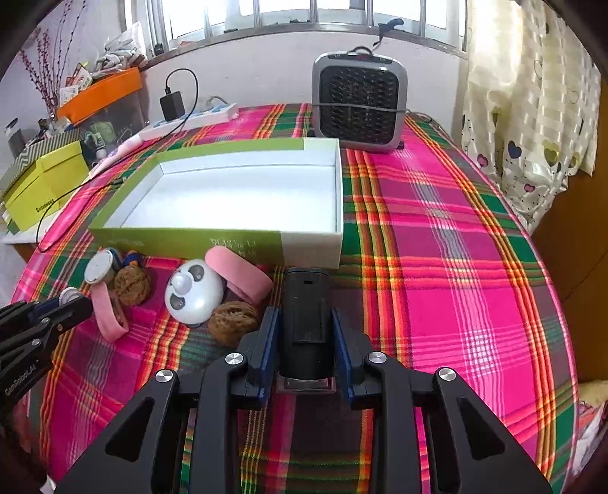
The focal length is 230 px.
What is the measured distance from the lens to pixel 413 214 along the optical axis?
19.6 cm

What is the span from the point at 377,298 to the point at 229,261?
99 mm

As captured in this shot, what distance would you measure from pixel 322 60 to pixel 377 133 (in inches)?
4.48

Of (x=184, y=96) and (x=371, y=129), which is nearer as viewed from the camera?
(x=371, y=129)

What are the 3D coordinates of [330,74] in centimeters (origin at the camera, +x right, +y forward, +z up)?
(3.3, 21.1, 20.8)

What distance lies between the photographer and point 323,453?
8.8cm

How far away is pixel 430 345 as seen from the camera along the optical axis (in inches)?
4.81

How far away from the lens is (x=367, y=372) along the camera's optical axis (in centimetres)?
7.4

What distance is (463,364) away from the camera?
4.32 inches

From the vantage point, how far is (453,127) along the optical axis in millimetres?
500

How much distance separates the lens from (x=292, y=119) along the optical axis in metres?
0.384

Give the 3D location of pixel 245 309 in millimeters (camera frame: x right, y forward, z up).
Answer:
(-32, 128, -31)

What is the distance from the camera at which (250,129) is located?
1.181ft

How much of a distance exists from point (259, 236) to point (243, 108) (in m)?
0.490

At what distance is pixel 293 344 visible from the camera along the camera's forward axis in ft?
0.332

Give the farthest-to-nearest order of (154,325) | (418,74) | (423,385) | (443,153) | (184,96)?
(184,96)
(418,74)
(443,153)
(154,325)
(423,385)

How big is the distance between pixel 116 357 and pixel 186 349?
6.6cm

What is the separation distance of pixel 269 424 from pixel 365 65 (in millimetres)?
327

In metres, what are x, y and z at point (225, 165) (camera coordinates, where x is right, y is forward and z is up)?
(-0.094, 0.261, 0.109)

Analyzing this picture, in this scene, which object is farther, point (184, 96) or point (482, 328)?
point (184, 96)

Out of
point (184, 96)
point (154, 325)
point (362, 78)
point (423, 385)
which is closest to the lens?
point (423, 385)

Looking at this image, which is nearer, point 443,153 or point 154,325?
point 154,325

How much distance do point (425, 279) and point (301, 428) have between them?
0.129 meters
